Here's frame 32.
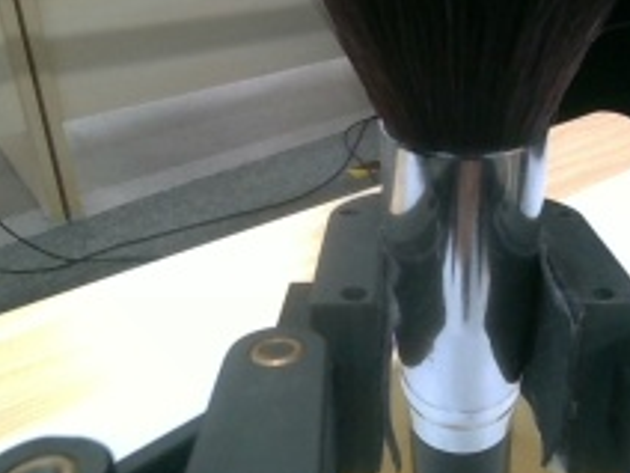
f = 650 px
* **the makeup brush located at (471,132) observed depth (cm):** 7.2
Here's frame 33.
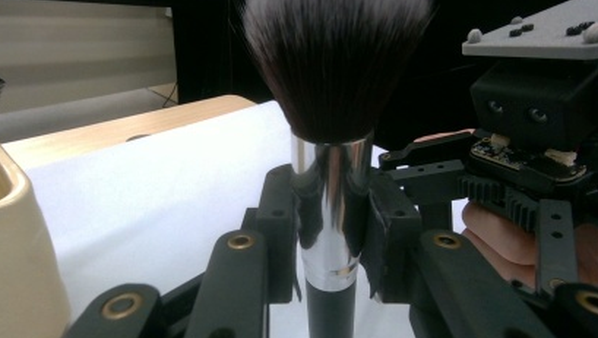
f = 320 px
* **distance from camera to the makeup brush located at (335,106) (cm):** 6.9
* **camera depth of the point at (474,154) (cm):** 16.6
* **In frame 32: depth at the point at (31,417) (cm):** 31.1
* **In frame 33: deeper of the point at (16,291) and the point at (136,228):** point at (136,228)
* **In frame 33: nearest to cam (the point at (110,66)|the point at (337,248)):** point at (337,248)
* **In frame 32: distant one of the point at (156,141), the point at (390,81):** point at (156,141)
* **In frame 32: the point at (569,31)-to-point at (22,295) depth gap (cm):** 128.3
